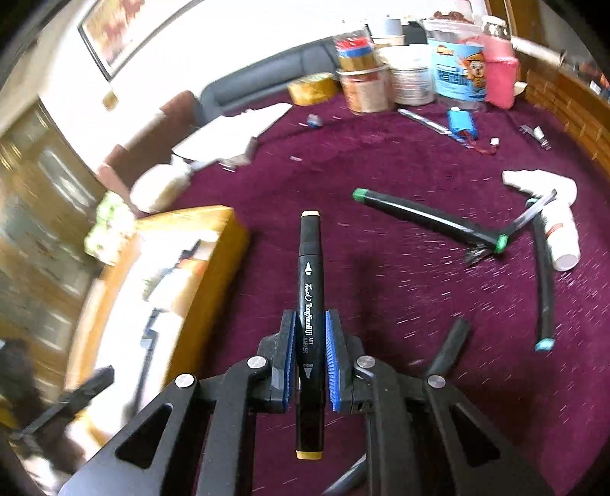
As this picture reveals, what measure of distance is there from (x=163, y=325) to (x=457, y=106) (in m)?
0.531

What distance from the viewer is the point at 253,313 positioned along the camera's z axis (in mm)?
198

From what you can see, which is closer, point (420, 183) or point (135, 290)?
point (420, 183)

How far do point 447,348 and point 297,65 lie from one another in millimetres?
1516

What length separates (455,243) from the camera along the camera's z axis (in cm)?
16.9

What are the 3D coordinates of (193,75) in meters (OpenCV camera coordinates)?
(-0.900, -1.444, 1.264)

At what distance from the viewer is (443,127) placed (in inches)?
9.84

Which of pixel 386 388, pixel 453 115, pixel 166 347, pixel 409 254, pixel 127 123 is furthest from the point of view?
pixel 127 123

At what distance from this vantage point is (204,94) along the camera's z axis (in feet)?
4.079

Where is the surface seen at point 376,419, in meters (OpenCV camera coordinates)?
(0.019, 0.044, 0.051)

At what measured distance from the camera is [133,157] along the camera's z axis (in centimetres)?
100.8

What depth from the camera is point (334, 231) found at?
21.8 centimetres

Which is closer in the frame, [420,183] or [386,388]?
[386,388]

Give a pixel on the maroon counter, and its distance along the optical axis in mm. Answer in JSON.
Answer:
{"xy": [400, 172], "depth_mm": 235}

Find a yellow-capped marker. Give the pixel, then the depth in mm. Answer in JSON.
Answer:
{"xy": [310, 305], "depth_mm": 111}

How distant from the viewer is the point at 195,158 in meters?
0.455

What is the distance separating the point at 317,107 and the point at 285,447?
0.535 meters

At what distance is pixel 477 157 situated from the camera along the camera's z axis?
0.210m

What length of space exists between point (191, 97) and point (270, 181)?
1786 millimetres
